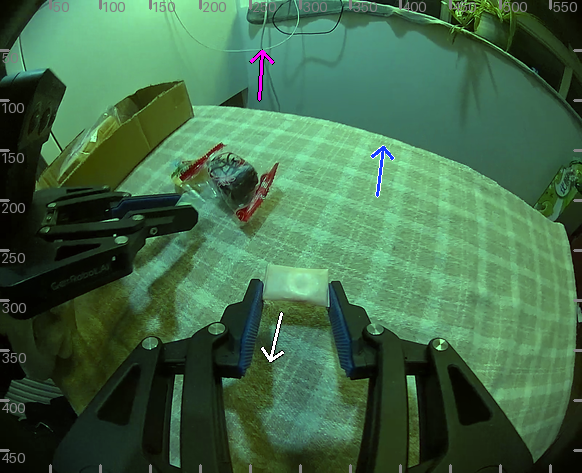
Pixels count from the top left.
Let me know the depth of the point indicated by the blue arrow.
around 223 mm

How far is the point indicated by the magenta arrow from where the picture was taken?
around 551 mm

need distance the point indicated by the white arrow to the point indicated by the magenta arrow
around 789 mm

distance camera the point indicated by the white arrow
around 114 mm

